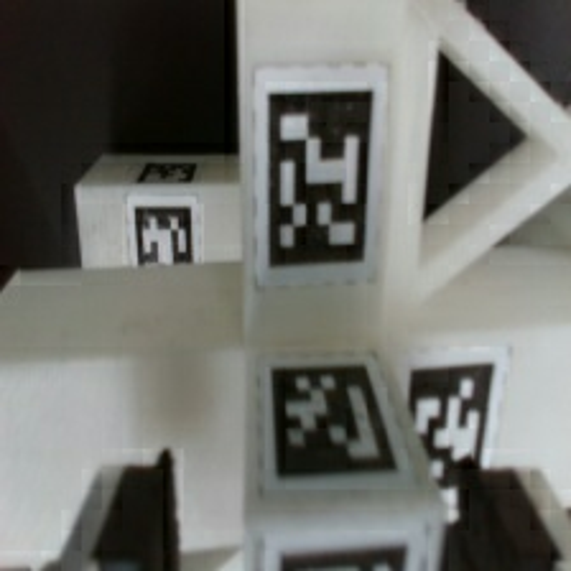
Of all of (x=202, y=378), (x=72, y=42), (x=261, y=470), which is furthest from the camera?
(x=72, y=42)

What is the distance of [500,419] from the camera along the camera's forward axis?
95 millimetres

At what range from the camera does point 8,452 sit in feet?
0.286

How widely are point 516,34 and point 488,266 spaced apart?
9.7cm

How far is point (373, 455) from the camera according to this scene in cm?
6.6

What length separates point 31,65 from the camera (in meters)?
0.164

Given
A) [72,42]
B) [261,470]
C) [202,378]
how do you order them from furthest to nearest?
[72,42], [202,378], [261,470]

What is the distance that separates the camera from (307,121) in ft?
0.247

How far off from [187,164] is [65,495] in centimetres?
9.1

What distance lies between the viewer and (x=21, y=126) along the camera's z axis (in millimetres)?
169

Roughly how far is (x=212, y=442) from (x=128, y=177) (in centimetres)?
8.7

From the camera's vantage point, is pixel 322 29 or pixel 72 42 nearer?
pixel 322 29

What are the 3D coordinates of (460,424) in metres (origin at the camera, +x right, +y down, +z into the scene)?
(0.040, 0.019, 0.094)

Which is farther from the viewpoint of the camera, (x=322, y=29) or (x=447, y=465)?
(x=447, y=465)

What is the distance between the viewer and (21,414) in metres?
0.085

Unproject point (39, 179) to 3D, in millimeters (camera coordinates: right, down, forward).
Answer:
(-108, -25, 174)

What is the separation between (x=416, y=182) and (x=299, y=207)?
25mm

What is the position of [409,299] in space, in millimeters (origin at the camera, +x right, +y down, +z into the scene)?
(26, 2, 88)

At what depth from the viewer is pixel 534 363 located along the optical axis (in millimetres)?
93

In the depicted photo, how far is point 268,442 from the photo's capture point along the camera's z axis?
6.7 cm

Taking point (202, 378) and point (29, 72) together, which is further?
point (29, 72)

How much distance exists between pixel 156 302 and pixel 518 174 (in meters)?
0.086
